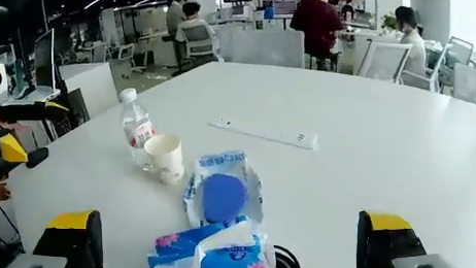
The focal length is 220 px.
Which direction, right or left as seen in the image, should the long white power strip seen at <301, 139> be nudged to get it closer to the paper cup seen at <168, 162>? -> Left.
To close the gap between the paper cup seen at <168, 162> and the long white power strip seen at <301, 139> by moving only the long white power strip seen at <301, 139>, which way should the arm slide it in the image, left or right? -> Left.
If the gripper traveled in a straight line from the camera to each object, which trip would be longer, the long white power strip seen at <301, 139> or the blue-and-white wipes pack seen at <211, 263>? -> The long white power strip.
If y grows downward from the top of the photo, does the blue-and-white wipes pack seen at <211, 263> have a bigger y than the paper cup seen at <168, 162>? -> Yes.
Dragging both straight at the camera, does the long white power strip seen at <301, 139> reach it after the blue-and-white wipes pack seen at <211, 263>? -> Yes.
